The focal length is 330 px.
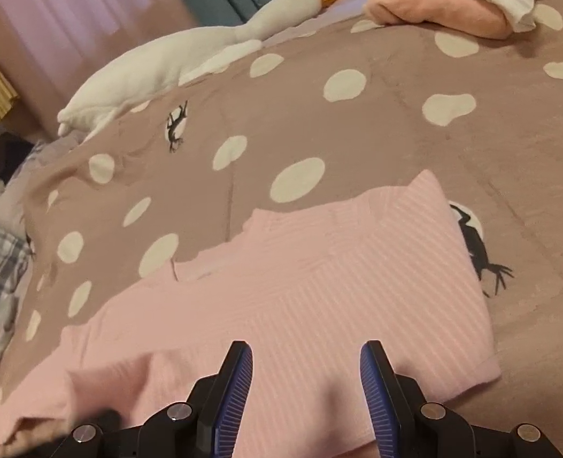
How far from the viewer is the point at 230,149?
1.663 feet

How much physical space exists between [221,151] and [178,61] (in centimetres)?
37.8

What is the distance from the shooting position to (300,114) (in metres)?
0.466

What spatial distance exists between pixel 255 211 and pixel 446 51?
37.2 cm

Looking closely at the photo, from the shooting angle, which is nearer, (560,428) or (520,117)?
(560,428)

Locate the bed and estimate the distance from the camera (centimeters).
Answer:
(552, 198), 18.6 centimeters

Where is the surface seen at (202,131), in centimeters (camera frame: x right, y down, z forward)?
(-14.1, -17.5, 56.1)

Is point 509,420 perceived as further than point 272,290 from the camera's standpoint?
No

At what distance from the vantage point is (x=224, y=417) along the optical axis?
3.02 inches

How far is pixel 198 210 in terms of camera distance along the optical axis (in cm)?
43.7

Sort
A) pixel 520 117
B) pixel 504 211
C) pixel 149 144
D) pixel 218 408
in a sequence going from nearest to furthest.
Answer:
pixel 218 408
pixel 504 211
pixel 520 117
pixel 149 144

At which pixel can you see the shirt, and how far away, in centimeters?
(311, 284), 24.1 centimeters

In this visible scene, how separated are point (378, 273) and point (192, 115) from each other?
49.8cm

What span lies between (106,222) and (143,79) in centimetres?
35.5

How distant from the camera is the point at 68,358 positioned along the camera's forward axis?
0.345 m

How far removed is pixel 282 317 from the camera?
23.5 cm

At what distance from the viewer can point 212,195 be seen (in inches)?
17.40

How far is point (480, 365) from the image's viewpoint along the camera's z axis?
0.136 metres

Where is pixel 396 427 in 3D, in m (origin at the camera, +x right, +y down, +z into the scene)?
(0.029, 0.051, 0.070)
